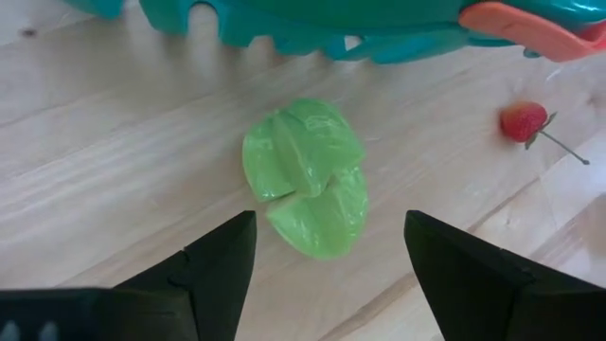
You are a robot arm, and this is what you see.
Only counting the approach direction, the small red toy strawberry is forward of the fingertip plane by 0.10 metres.
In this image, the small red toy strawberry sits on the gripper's right.
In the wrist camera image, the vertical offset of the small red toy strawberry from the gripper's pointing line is 0.02 metres up.
